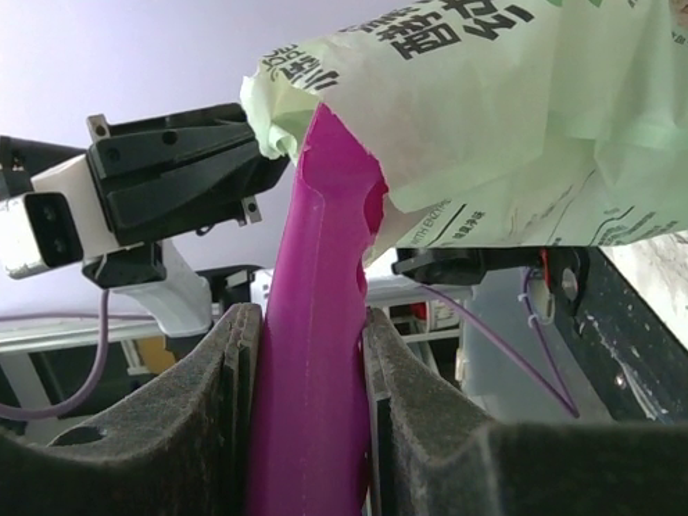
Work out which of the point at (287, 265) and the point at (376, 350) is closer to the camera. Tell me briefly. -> The point at (376, 350).
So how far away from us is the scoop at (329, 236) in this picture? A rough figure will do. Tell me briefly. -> 6 in or so.
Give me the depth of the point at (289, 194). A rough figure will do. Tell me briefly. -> 35 in or so.
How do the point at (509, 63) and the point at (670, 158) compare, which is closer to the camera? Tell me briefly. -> Looks like the point at (509, 63).
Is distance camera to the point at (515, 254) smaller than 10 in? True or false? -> False.
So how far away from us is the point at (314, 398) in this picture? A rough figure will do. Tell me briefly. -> It's 4 in away.
